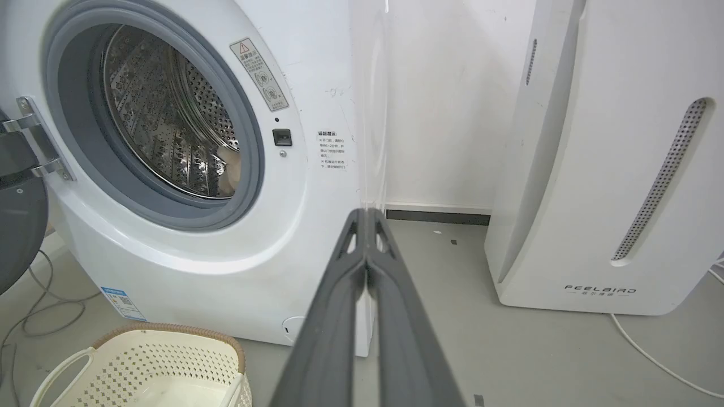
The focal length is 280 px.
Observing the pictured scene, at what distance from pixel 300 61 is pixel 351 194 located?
0.16 metres

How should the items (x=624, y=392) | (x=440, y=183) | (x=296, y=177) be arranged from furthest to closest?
(x=440, y=183), (x=624, y=392), (x=296, y=177)

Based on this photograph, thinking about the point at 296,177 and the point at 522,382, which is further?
the point at 522,382

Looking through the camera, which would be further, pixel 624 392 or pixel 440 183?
pixel 440 183

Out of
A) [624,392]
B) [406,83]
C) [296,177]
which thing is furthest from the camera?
[406,83]

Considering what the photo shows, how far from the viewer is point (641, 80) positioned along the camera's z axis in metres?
0.36

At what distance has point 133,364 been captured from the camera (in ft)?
1.71

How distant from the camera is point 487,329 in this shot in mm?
631

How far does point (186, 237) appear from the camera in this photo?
484mm

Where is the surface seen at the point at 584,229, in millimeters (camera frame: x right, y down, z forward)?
(410, 52, 498)

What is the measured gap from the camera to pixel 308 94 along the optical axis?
29.8cm

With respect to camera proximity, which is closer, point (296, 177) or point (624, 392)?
point (296, 177)

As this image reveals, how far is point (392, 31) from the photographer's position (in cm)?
69.2

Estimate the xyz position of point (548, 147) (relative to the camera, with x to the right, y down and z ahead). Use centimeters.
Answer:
(32.7, -9.4, 47.5)

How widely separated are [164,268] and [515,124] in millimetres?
757

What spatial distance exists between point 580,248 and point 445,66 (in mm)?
520

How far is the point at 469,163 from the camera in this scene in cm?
83.6

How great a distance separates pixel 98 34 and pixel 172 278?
0.42 m

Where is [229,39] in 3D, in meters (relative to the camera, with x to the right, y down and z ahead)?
(-0.143, -0.178, 0.300)

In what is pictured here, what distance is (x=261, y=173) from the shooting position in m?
0.39

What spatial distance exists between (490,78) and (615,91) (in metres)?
0.37

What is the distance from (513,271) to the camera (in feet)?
1.98

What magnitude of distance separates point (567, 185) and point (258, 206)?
0.50 m
